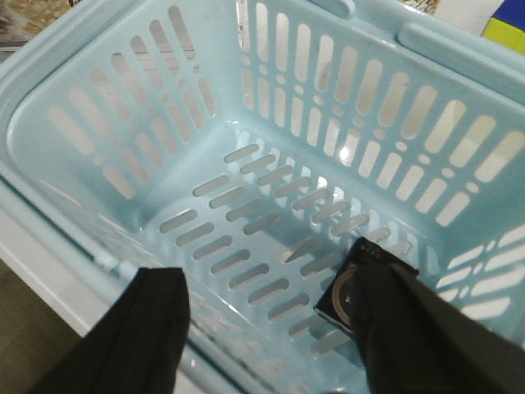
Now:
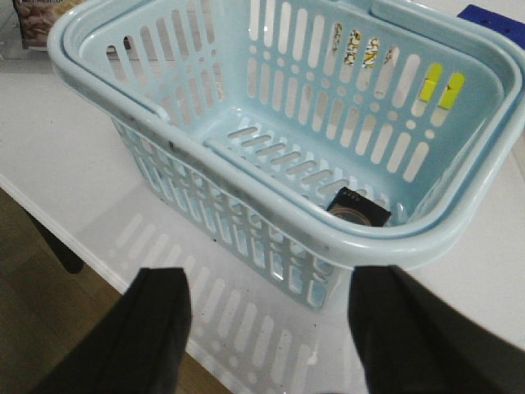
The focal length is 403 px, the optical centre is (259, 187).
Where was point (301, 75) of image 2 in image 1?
[307, 97]
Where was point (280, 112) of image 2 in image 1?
[284, 128]
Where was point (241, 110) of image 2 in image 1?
[238, 123]
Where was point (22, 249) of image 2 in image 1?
hidden
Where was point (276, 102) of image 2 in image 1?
[279, 117]
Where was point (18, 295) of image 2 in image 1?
hidden
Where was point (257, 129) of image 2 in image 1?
[258, 147]
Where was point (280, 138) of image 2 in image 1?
[287, 159]
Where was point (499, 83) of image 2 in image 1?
out of view
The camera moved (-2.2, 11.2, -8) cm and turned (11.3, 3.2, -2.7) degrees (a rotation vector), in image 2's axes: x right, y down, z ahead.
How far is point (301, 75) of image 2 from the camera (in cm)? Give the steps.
In image 1: (307, 97)
Lens distortion: small
With the camera's turn undone = (307, 97) rotated by (-11.3, -3.2, 2.7) degrees = (286, 180)
Shift in y = 180 - 75 = 105 px
Pixels from centre = 180 - 187 = -7 px
Depth = (focal length * move down - pixels from centre * move ahead) / shift = (403 * 11.2 - (-7) * (-8)) / 105 = (4513.6 - 56) / 105 = 4457.6 / 105 = 42.5 cm
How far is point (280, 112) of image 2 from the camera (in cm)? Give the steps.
In image 1: (284, 128)
Lens distortion: small
With the camera's turn undone = (284, 128) rotated by (-11.3, -3.2, 2.7) degrees = (262, 209)
Shift in y = 209 - 112 = 97 px
Pixels from centre = 209 - 187 = 22 px
Depth = (focal length * move down - pixels from centre * move ahead) / shift = (403 * 11.2 - 22 * (-8)) / 97 = (4513.6 - (-176)) / 97 = 4689.6 / 97 = 48.3 cm
